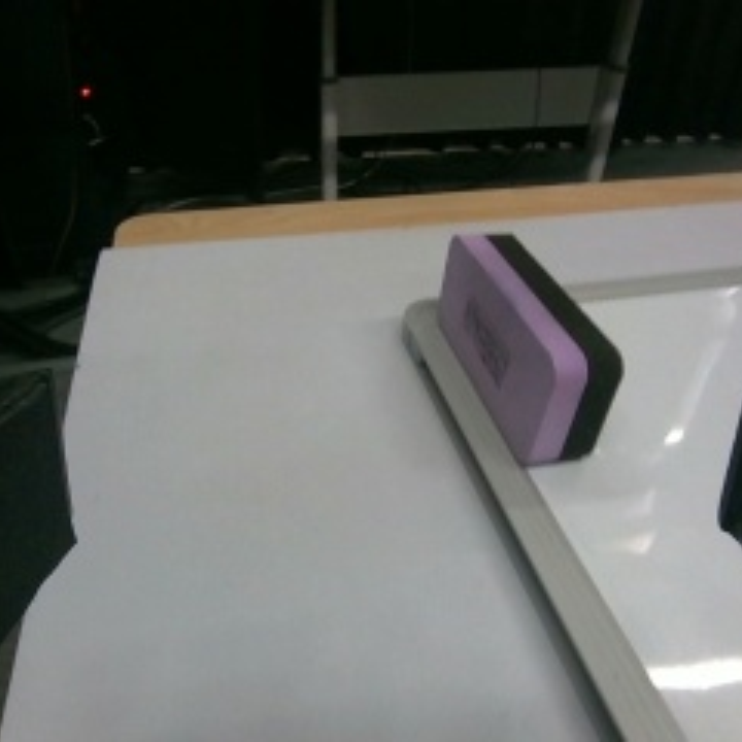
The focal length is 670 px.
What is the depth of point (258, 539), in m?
0.245
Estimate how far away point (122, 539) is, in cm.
24.5
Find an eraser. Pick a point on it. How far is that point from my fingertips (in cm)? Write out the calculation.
Where the fingertips would meet: at (391, 409), depth ≈ 11.2 cm
Eraser: at (536, 357), depth ≈ 24.2 cm
Forward = object depth − fingertip depth = 24.2 − 11.2 = 13.0 cm
Right of the fingertips ≈ 6.5 cm
Down from the fingertips ≈ -1.1 cm
Straight-line distance = √(forward² + right² + down²) = √(13.0² + 6.5² + (-1.1)²) = 14.6 cm
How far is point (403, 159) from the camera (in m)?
2.202
